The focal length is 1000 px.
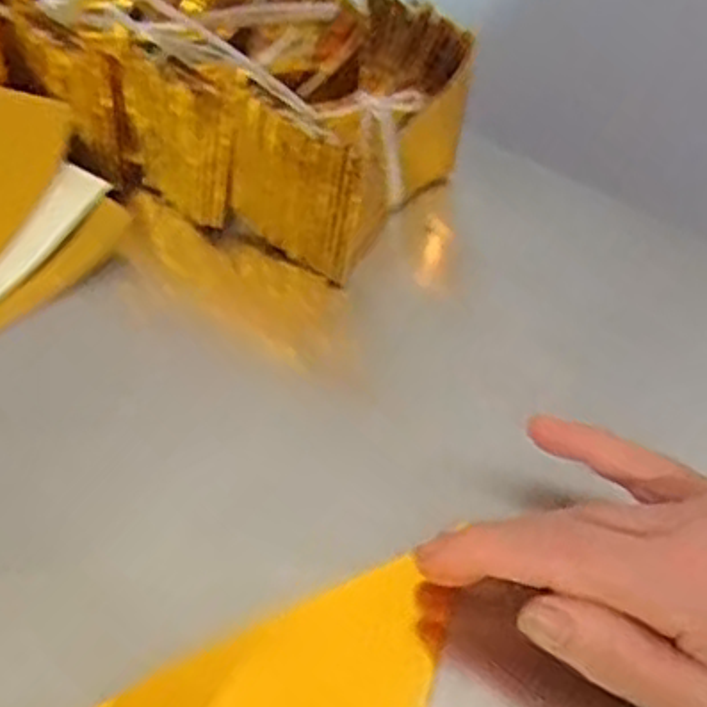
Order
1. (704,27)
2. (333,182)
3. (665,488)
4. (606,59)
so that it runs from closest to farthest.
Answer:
(665,488), (333,182), (704,27), (606,59)

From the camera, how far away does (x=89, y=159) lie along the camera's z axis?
459 mm

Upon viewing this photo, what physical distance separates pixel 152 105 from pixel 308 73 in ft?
0.247

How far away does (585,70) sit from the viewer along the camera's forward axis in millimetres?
869

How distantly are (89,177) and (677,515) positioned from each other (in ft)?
0.966

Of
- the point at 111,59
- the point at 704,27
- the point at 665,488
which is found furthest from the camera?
the point at 704,27

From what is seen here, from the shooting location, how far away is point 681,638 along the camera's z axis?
0.277 m

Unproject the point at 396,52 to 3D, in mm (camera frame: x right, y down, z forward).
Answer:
(19, -131, 437)

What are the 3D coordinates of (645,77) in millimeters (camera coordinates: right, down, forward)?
(241, -228, 829)

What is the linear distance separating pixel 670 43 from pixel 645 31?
0.022m

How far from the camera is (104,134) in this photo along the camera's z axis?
0.452 m

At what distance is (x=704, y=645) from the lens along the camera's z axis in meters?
0.275

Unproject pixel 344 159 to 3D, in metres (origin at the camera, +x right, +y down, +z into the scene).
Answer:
(-0.003, -0.074, 0.381)

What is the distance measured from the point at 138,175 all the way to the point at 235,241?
5.9cm

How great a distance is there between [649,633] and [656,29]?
1.974 feet

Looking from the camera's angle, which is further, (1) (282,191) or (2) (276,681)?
(1) (282,191)

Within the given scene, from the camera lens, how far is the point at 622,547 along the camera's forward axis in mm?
287

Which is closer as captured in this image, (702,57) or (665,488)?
(665,488)

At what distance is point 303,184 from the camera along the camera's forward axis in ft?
1.340

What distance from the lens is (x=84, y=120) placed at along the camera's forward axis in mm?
448

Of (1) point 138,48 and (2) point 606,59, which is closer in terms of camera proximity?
(1) point 138,48

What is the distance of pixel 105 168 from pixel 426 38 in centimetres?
15.7

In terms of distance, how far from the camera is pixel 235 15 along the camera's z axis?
18.12 inches
